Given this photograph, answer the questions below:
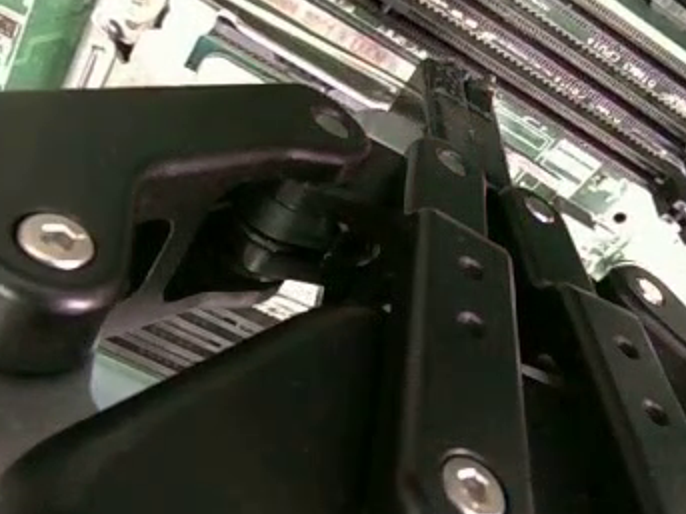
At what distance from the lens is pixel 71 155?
8.7 cm

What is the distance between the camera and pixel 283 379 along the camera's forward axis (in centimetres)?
7.8

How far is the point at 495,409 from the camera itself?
7.8cm

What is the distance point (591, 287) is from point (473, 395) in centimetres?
4.8

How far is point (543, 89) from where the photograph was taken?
0.163 metres

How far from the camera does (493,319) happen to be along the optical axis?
9.1 centimetres

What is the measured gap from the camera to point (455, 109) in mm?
152

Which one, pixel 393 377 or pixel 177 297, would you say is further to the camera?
pixel 177 297

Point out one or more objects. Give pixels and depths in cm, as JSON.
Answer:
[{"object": "socket", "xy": [151, 9], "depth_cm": 15.9}]

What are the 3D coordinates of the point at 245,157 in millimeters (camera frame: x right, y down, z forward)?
(-12, -13, 103)

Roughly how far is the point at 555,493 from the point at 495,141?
81mm

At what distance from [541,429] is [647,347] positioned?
0.071 ft

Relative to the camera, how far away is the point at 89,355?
3.17 inches

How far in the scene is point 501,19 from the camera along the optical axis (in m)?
0.154

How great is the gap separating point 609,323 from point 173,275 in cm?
5.8

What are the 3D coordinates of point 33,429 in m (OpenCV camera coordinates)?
(-0.028, 0.015, 0.072)

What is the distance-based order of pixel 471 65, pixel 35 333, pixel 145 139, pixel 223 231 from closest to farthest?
1. pixel 35 333
2. pixel 145 139
3. pixel 223 231
4. pixel 471 65

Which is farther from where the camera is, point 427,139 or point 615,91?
point 615,91
